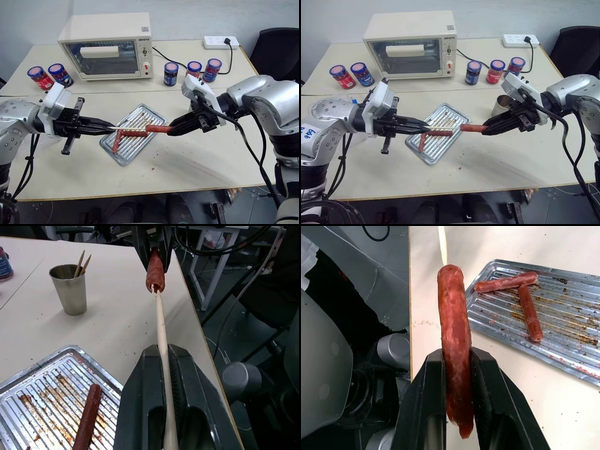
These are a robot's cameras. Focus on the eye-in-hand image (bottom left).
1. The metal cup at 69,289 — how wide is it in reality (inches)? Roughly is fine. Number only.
2
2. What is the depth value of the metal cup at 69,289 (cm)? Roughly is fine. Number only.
34
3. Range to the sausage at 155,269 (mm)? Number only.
166
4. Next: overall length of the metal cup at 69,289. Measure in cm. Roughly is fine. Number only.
10
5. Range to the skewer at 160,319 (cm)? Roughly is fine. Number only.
11
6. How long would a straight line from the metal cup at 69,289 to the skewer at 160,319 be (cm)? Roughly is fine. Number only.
28
